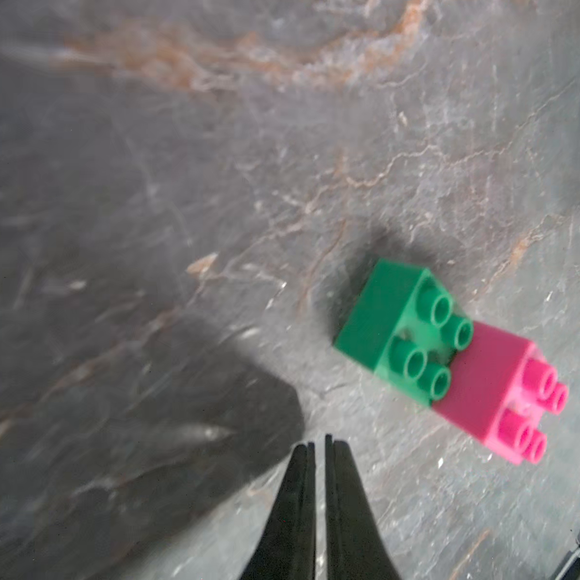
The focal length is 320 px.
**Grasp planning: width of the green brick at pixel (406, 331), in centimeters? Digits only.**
3.6

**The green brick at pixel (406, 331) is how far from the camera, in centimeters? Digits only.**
9.3

